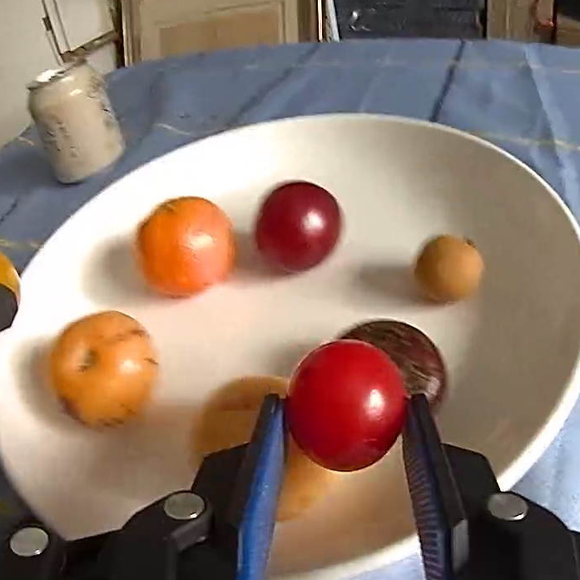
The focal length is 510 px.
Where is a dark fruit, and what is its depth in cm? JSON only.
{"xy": [417, 358], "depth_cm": 16.3}
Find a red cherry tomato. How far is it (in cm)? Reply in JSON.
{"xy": [348, 391], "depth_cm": 11.1}
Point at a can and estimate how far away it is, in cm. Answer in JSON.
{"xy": [75, 121], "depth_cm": 33.9}
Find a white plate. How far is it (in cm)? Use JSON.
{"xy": [408, 180], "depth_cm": 26.8}
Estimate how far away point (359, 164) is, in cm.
28.2
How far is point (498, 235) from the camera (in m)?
0.223
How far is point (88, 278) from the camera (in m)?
0.247
